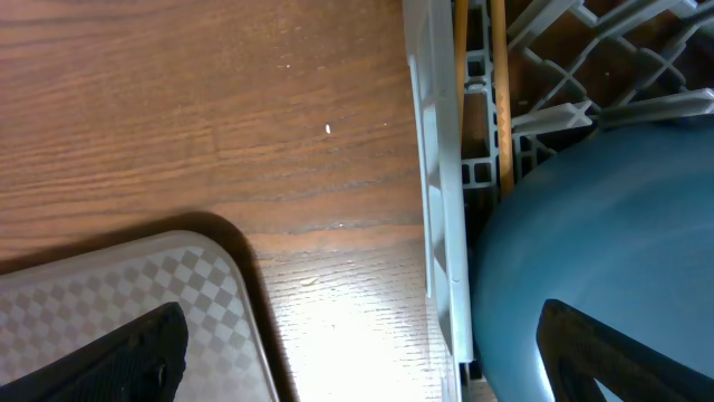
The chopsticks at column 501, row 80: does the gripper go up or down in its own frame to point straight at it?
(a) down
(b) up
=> b
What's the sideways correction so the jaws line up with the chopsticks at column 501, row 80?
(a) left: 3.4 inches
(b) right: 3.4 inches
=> b
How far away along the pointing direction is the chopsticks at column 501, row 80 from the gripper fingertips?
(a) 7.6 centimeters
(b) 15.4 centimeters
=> b
